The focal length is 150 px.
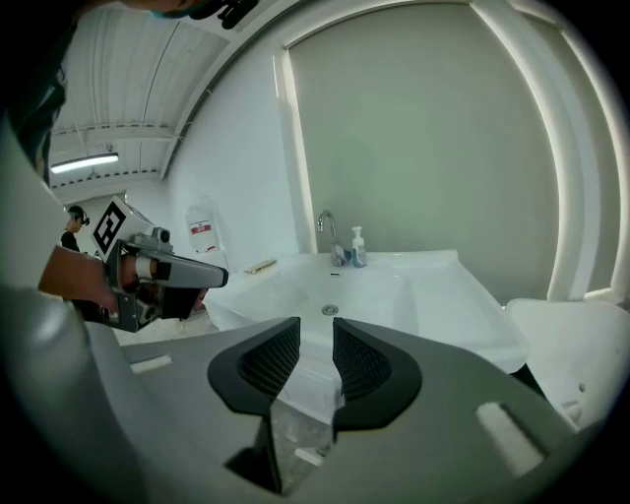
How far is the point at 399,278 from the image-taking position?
0.513m

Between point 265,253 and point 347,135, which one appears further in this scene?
point 265,253

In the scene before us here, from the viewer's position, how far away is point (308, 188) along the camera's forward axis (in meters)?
0.890

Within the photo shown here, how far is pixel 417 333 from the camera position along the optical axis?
0.251 m

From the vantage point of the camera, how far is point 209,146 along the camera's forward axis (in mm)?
1147

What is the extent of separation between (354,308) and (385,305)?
0.391 ft

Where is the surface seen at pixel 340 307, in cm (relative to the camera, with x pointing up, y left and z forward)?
(-24.9, -9.8, 58.5)

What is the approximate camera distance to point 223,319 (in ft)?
1.788

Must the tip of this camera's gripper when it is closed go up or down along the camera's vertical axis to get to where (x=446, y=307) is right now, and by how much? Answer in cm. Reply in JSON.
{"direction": "down", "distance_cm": 9.7}

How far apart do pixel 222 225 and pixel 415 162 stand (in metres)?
1.533

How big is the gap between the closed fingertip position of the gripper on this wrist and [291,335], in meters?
0.018

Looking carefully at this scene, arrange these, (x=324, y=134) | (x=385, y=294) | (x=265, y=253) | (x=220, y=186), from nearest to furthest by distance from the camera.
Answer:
(x=385, y=294) < (x=324, y=134) < (x=265, y=253) < (x=220, y=186)

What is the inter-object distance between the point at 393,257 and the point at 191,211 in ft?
5.546

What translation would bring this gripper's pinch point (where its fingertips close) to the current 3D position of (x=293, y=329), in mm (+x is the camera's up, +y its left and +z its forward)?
(-5, 9, -10)

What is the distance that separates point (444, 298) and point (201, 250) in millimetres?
1775

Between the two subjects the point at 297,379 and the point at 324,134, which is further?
the point at 324,134

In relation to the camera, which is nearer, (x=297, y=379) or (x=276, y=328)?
(x=276, y=328)

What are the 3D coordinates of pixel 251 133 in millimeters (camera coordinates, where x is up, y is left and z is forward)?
(779, 443, 817)

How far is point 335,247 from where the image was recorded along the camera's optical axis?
661 millimetres

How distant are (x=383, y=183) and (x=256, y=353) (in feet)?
2.657

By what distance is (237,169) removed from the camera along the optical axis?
965 millimetres

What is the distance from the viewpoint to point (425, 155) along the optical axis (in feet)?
1.768

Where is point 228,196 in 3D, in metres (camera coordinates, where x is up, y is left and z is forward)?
(0.428, 0.732, 1.102)

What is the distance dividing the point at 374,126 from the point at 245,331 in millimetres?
926

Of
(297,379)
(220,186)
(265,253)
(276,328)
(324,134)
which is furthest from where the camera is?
(220,186)

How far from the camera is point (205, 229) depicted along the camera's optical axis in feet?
4.085

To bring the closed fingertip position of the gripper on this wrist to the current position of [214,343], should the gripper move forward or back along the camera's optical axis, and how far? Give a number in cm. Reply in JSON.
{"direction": "back", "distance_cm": 4.9}
